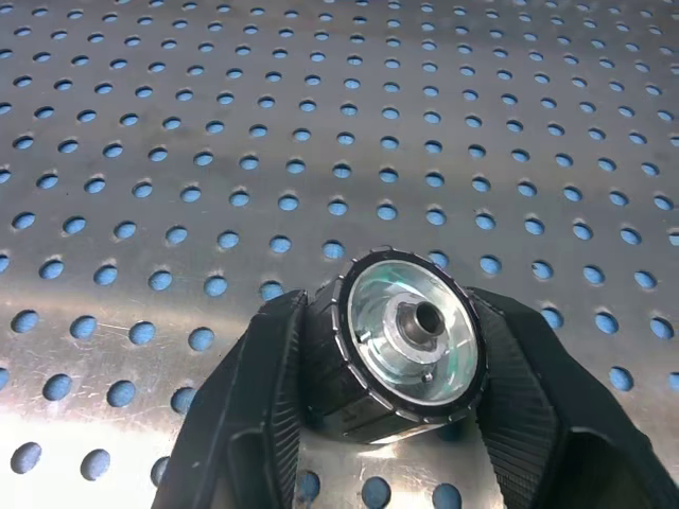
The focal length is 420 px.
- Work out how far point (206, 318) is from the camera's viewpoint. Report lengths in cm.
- 11.7 centimetres
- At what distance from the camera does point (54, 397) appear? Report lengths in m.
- 0.103 metres
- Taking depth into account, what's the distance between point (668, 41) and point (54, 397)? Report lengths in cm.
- 31.2 centimetres
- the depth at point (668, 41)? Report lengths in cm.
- 22.1 centimetres
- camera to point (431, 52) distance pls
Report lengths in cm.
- 19.6 centimetres
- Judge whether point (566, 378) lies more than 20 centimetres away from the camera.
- no
